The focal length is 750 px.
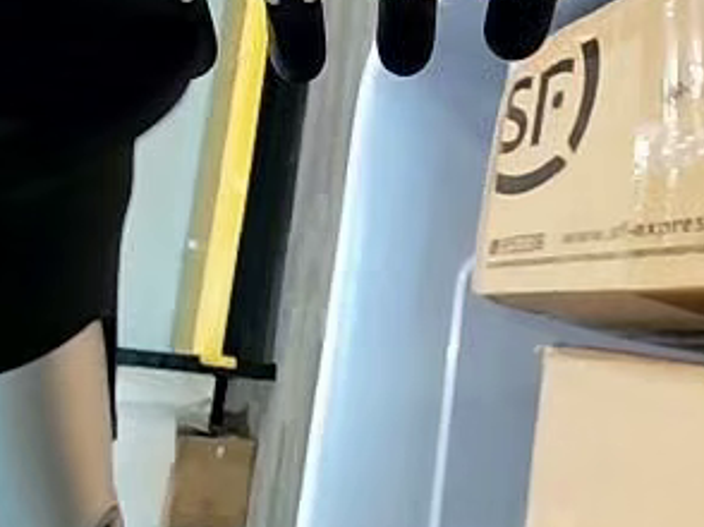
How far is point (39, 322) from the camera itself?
66mm

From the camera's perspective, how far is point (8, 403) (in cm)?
6.8

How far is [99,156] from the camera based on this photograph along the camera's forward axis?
6.2 cm

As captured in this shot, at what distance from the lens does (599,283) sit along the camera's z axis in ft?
0.955

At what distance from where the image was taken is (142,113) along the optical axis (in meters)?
0.063

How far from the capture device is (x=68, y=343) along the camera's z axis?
0.228 ft

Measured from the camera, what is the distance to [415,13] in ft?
0.553

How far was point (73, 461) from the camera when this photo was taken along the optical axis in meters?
0.075

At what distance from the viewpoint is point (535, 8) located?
6.21 inches
